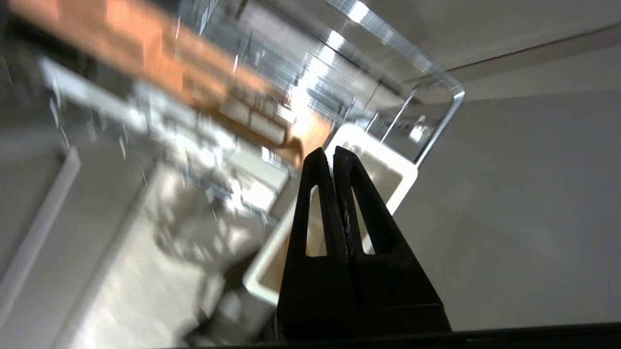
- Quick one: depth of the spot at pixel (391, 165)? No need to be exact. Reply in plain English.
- In camera coordinates, the spot at pixel (391, 165) has a depth of 26 centimeters.
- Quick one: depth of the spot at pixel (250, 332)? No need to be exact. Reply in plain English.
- In camera coordinates, the spot at pixel (250, 332) has a depth of 62 centimeters.
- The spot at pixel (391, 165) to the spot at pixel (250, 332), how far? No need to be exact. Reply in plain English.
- The distance from the spot at pixel (391, 165) to the spot at pixel (250, 332) is 51 centimeters.
